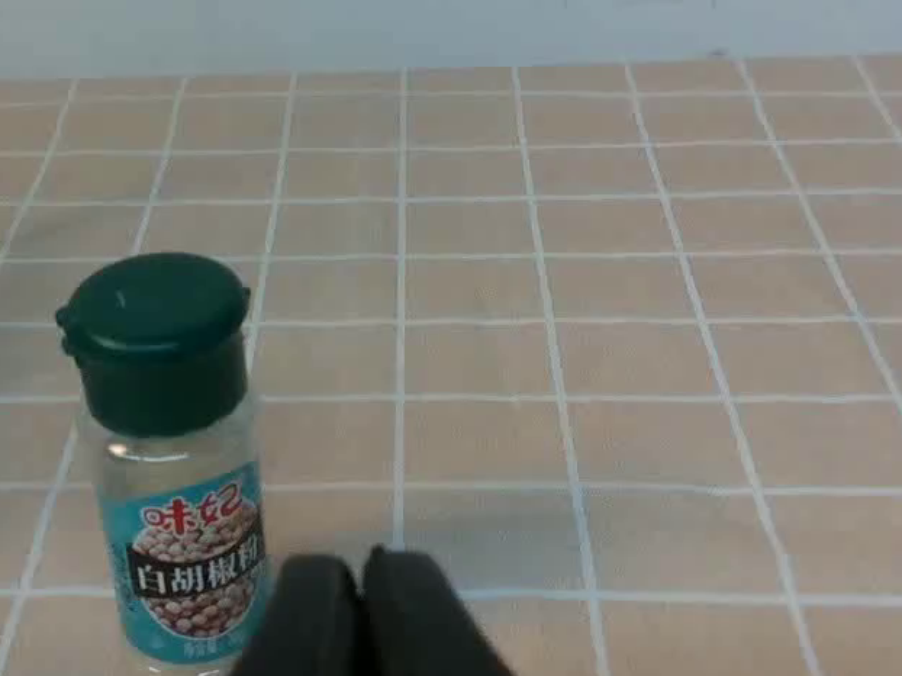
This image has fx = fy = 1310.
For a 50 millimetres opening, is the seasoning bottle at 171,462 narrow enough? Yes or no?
Yes.
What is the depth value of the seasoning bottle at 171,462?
The distance between the lens and the seasoning bottle at 171,462 is 28.4 centimetres.
